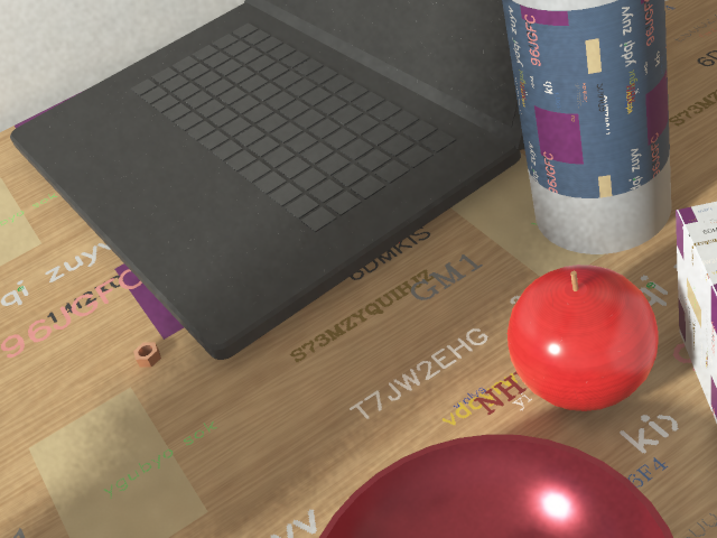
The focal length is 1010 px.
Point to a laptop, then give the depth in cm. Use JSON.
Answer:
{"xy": [282, 150], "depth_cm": 66.9}

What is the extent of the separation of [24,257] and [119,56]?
0.783 feet

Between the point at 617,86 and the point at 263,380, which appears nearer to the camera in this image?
the point at 617,86

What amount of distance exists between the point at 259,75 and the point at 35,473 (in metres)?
0.349

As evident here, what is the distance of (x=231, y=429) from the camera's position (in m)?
0.518

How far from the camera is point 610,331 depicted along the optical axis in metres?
0.433

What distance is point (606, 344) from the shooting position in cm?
43.2

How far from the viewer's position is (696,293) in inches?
17.16

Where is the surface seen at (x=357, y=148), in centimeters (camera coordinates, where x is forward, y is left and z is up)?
(65.0, 0.0, 7.8)

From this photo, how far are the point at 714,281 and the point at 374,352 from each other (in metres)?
0.190

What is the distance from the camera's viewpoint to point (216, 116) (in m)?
0.720

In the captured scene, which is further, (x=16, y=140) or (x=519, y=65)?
(x=16, y=140)

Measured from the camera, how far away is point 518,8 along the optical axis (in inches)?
18.37

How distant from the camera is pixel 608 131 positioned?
0.492 metres

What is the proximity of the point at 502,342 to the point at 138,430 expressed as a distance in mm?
197

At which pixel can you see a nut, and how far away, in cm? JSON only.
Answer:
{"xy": [145, 351], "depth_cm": 57.2}

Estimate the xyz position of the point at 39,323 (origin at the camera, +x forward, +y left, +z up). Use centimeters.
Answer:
(61.7, 19.5, -3.3)

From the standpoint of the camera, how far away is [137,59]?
0.848 metres

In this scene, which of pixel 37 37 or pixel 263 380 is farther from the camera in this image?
pixel 37 37
